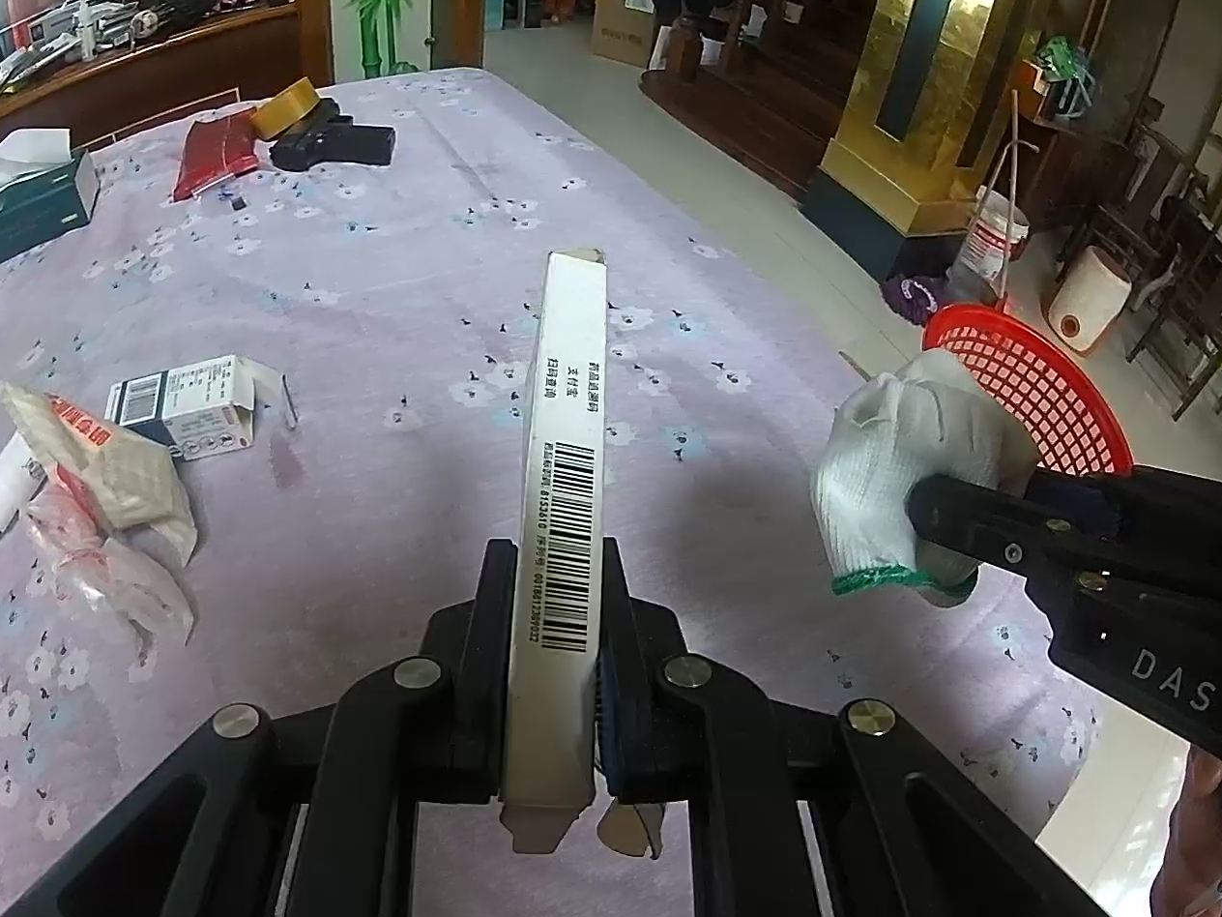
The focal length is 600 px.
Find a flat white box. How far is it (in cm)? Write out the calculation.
Location: (568, 457)
Opposite edges: (517, 549), (602, 554)
Size in pixels = √((602 - 517)² + (554 - 549)²) = 85 px
Actual size ≈ 1.4 cm
Depth = focal length × actual size / size in pixels = 600 × 1.4 / 85 = 9.9 cm
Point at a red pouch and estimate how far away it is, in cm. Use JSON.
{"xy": [216, 159], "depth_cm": 44.9}
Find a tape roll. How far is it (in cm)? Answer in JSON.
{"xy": [286, 105], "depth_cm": 49.2}
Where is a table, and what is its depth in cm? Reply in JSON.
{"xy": [383, 244], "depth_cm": 39.3}
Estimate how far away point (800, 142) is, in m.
2.215
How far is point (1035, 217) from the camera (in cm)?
198.0
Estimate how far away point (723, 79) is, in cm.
258.5
